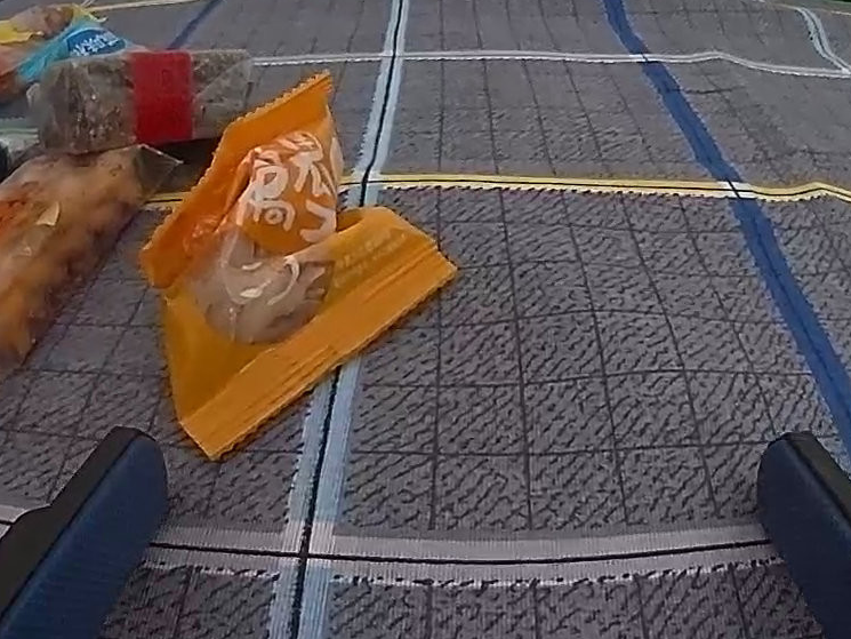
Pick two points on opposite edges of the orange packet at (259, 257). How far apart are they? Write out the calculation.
Real size ~ 4.5 cm
Endpoints: (201, 180), (339, 362)
Apparent size = sqrt((339 - 201)**2 + (362 - 180)**2) = 228 px
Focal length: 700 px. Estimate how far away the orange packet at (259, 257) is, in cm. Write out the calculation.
Distance from the camera = focal length * real size / apparent size = 700 * 4.5 / 228 = 13.8 cm
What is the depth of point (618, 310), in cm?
15.0
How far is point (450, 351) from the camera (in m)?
0.14
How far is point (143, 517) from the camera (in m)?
0.10
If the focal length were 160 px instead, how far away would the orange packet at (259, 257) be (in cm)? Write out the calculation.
Distance from the camera = focal length * real size / apparent size = 160 * 4.5 / 228 = 3.2 cm
